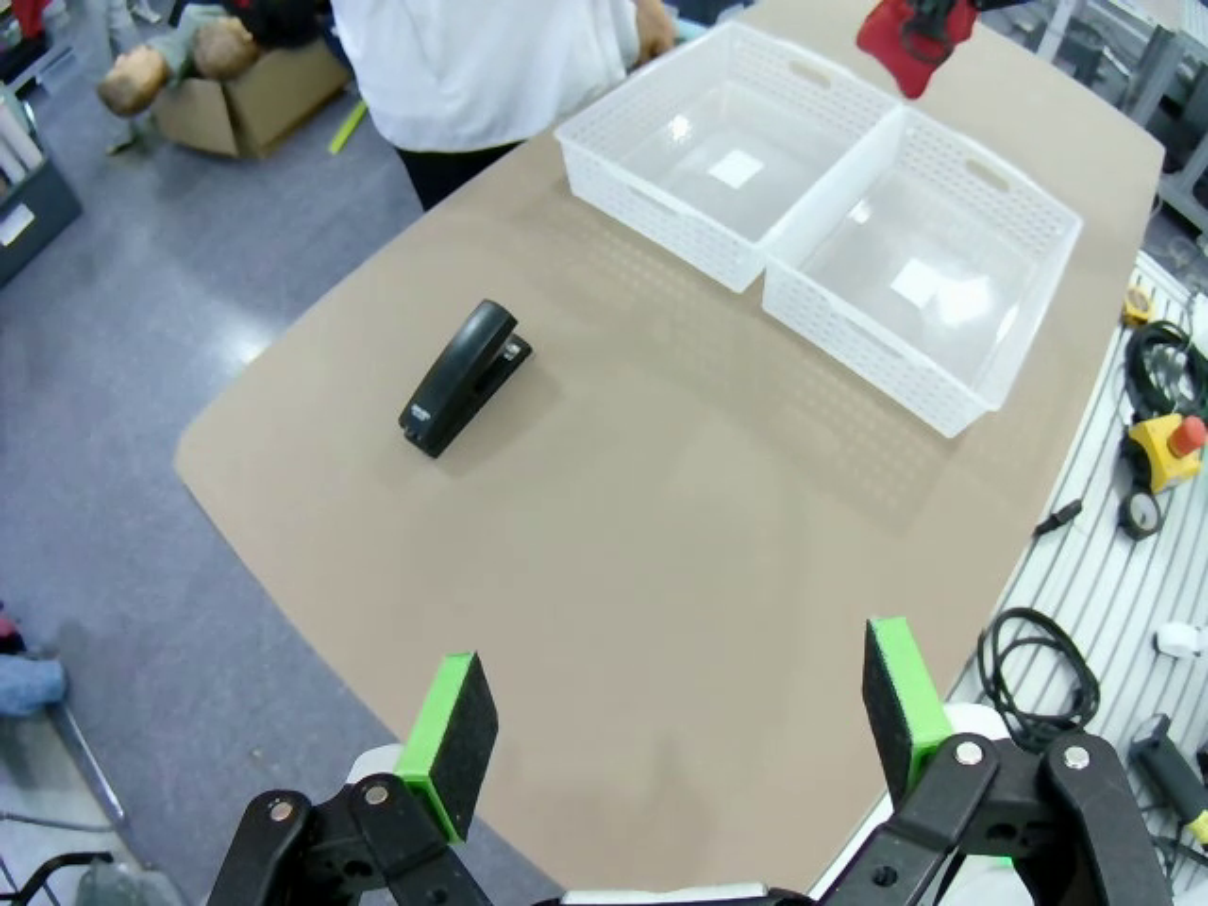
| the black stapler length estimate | 11.5 centimetres. |
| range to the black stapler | 48.7 centimetres. |
